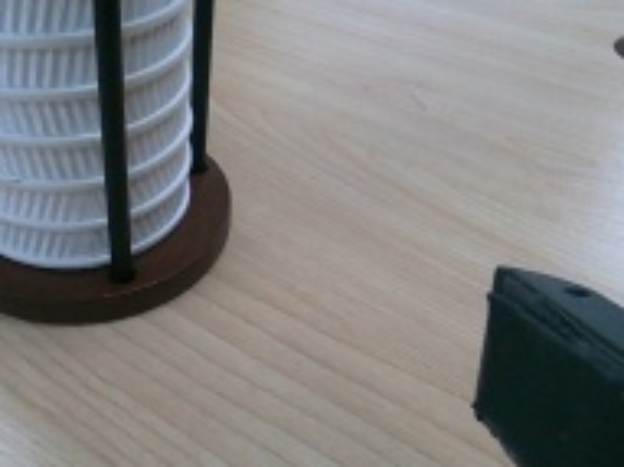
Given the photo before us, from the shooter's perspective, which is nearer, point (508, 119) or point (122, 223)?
point (122, 223)

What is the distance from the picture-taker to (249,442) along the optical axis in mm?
188

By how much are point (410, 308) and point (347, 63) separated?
0.172 meters

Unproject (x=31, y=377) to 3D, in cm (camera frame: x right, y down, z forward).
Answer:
(-8.1, 4.2, 19.4)

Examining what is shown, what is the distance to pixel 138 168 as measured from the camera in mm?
198

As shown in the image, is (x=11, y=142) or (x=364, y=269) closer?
(x=11, y=142)

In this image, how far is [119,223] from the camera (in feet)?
0.640

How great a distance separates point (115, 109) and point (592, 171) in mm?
212

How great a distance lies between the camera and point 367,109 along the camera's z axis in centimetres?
33.7

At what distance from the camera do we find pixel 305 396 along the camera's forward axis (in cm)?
20.3

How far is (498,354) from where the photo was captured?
9.6 centimetres

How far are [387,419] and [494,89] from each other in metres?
0.210

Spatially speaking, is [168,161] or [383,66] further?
[383,66]

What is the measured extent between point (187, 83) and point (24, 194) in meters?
0.058

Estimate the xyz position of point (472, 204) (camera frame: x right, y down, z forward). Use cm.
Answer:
(5.9, -1.1, 28.7)

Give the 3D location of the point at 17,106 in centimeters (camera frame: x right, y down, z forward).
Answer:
(-7.5, -3.3, 17.4)

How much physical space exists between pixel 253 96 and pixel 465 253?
0.426ft

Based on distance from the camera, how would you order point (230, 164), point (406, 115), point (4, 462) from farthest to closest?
point (406, 115), point (230, 164), point (4, 462)

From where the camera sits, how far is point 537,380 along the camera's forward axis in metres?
0.089

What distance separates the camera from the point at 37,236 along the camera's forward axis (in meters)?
0.200

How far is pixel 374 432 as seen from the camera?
0.197 metres

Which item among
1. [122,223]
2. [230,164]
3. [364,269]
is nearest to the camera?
[122,223]
